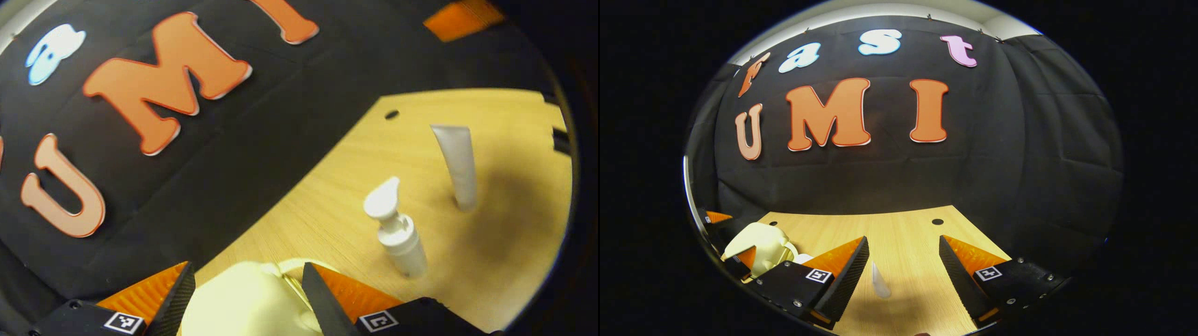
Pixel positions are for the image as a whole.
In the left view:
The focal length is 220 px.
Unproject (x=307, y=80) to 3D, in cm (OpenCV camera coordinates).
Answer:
(3.6, -28.6, 59.5)

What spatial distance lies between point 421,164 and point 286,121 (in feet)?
1.281

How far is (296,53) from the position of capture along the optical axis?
1.839 feet

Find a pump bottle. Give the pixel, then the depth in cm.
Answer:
(398, 231), 24.2 cm

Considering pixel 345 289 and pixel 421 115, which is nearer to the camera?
pixel 345 289

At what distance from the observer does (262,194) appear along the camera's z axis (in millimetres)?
665

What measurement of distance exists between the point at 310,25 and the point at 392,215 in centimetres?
64.4

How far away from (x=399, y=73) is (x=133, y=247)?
111.3 centimetres

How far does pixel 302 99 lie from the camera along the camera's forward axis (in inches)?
24.17

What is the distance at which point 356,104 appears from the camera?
0.681m

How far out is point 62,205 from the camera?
0.349 m

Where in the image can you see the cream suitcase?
[247, 330]

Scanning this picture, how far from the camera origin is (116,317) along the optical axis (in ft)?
0.142

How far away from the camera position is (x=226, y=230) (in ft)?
2.089

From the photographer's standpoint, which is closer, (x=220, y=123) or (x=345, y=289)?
(x=345, y=289)

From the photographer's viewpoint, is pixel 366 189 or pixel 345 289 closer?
pixel 345 289

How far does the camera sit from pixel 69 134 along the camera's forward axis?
337 millimetres

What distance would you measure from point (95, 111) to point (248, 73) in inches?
17.59

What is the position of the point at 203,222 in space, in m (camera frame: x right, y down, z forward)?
(-0.284, 0.188, 0.595)
